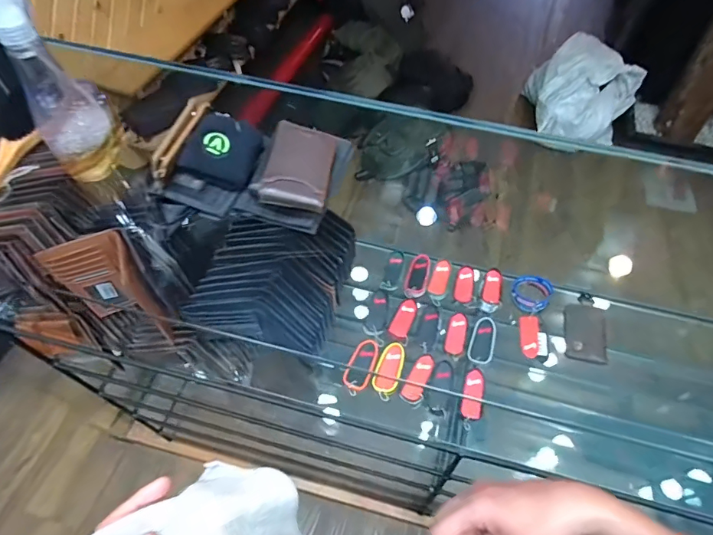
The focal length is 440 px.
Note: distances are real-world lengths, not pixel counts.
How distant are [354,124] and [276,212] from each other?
1791 millimetres

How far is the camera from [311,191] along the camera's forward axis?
0.484 metres

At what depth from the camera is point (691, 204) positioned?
195.4 cm

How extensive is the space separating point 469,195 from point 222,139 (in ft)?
5.268

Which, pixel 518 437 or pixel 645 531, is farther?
pixel 518 437

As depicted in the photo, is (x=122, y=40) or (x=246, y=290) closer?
(x=246, y=290)

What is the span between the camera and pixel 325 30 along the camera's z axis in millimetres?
2622

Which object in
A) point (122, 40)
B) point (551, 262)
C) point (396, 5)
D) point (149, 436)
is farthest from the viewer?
point (396, 5)

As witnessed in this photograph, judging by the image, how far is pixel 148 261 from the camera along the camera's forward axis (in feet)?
2.320

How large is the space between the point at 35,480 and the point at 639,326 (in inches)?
81.20

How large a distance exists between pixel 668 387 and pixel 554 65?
1.748 meters

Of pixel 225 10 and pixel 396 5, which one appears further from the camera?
pixel 396 5

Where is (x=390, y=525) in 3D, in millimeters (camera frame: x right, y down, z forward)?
(106, 774, 1328)

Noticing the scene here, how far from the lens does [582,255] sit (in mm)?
1934

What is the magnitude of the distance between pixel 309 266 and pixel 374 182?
157.6 centimetres

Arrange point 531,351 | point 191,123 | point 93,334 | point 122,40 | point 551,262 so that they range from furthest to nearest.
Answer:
point 551,262 → point 122,40 → point 93,334 → point 531,351 → point 191,123

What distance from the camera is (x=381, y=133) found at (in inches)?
83.60

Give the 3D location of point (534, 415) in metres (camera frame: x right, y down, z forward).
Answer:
(0.568, 0.469, 1.355)

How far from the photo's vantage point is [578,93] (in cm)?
211.3

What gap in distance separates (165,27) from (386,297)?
1672 millimetres

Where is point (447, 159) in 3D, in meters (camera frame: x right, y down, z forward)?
(0.447, -0.524, 2.106)

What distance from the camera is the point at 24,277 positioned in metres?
0.751

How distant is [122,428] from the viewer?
4.814 ft
